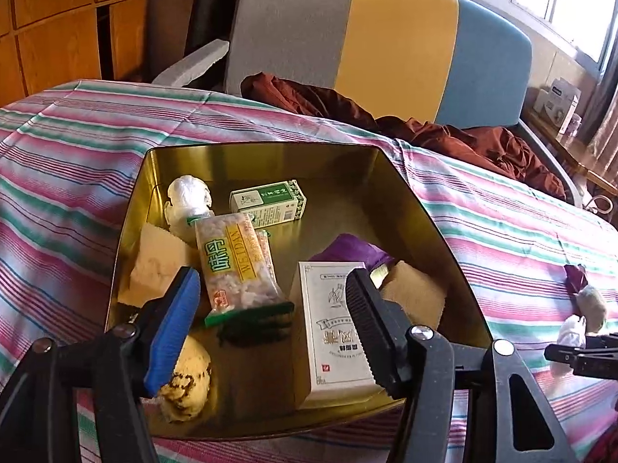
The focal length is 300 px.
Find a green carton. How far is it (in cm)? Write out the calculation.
Location: (269, 202)
Endpoints: (232, 212), (305, 198)
Size in pixels = sqrt((305 - 232)^2 + (212 - 198)^2) = 74 px
Real size: about 7.4 cm
Distance from the camera = focal length * real size / size in pixels = 300 * 7.4 / 74 = 30.0 cm
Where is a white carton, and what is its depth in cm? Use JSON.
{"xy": [334, 335], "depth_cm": 16.3}
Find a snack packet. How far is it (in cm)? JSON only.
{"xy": [237, 267], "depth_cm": 21.1}
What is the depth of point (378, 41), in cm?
82.7
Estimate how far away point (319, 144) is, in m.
0.338
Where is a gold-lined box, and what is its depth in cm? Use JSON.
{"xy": [403, 218], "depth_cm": 30.1}
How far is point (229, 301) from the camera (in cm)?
18.9
